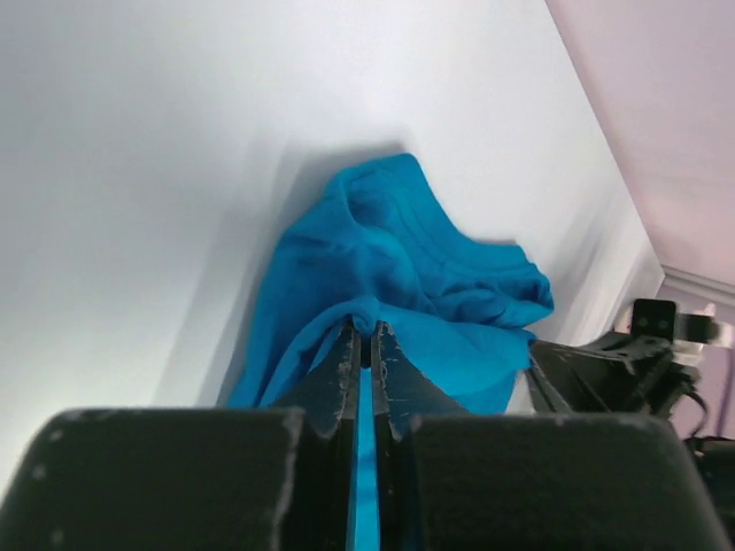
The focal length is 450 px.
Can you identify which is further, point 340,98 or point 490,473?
point 340,98

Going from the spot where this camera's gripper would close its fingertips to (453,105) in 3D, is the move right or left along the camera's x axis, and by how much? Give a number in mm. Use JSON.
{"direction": "right", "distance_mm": 39}

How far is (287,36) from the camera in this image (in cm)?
13.5

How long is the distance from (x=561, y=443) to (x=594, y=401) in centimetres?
31.7

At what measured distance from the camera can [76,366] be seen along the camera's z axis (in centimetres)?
12.1

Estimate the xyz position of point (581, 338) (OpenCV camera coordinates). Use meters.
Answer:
(0.239, 0.071, 0.503)

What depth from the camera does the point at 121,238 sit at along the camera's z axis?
0.392 feet

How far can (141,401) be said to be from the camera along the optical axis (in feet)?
0.457

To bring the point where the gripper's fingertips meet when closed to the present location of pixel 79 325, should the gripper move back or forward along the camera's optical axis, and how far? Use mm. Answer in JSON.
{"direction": "back", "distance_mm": 31}

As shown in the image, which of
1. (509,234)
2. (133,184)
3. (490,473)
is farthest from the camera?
(509,234)

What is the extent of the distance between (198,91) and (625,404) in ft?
1.065

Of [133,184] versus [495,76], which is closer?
[133,184]

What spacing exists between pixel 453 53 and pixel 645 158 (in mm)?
267

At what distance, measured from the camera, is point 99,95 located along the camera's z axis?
0.107m

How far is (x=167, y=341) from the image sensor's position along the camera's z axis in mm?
138

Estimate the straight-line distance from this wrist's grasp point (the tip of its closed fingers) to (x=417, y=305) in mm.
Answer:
67

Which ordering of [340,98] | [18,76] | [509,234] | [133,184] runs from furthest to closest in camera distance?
[509,234] → [340,98] → [133,184] → [18,76]

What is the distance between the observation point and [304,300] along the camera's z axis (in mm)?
169

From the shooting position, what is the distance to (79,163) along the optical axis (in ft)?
0.354

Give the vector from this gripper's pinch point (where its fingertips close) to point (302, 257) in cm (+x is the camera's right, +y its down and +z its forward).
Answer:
(-2.4, -2.4, 1.8)

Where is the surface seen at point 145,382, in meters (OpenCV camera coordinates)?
(-0.070, 0.034, 0.138)

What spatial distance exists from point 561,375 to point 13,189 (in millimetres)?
312

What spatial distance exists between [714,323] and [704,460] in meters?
0.109

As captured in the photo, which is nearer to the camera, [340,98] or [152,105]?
[152,105]

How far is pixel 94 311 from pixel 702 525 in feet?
0.435

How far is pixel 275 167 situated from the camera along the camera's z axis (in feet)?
0.481

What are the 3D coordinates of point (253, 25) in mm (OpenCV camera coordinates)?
(-33, -71, 126)
